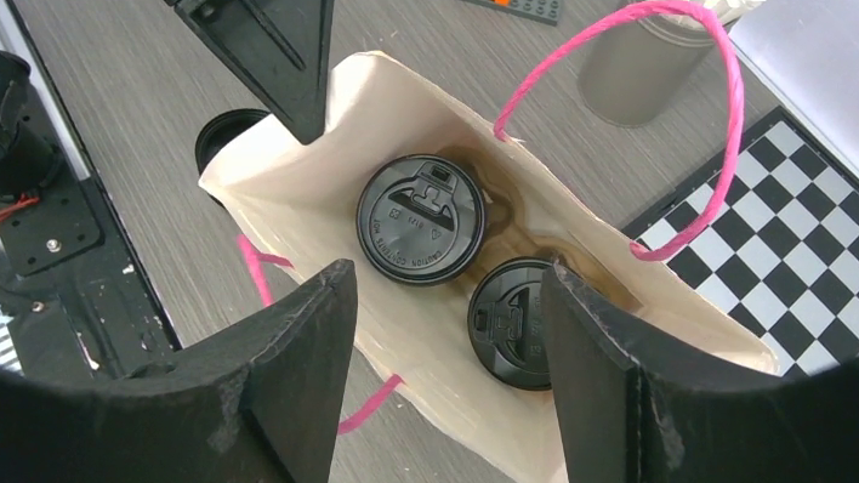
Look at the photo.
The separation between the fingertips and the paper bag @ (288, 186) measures 0.163 m.
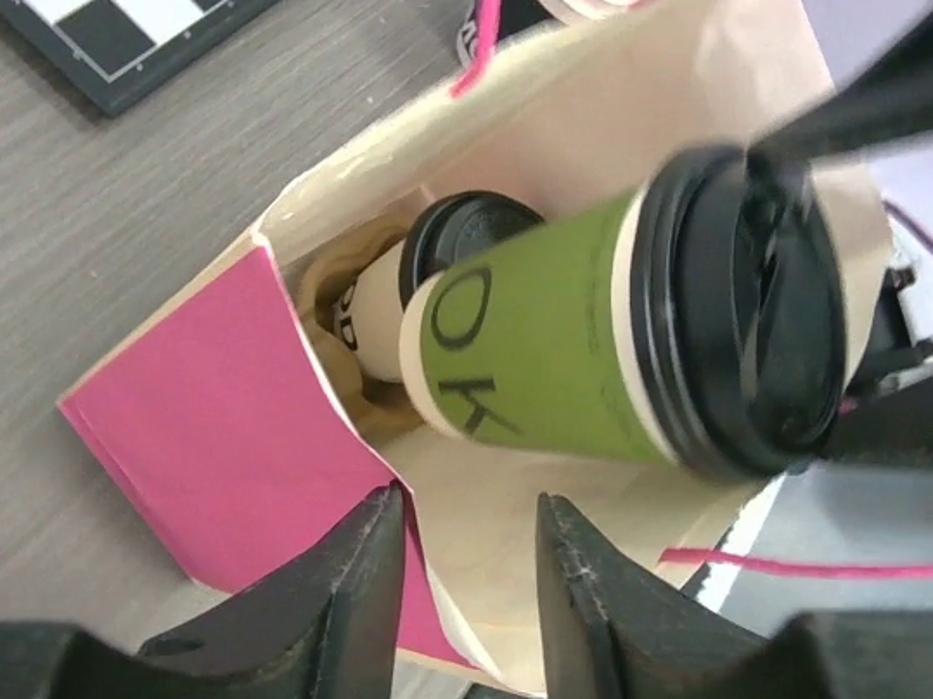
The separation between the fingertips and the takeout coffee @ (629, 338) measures 0.053 m.
